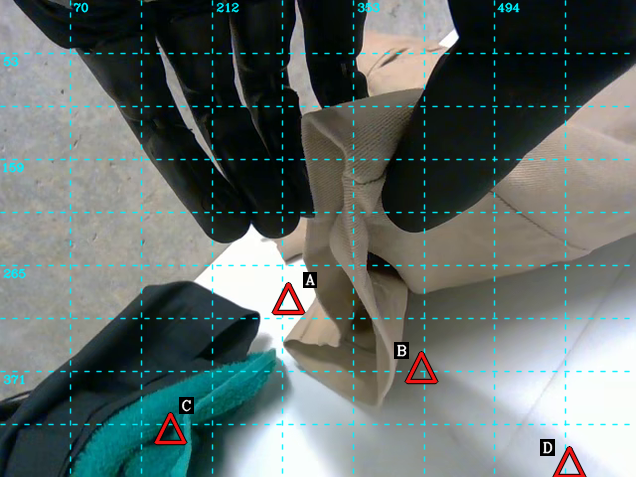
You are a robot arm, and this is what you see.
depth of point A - 40 cm.
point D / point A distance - 28 cm.
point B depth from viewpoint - 24 cm.
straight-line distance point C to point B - 17 cm.
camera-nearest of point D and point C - Point D.
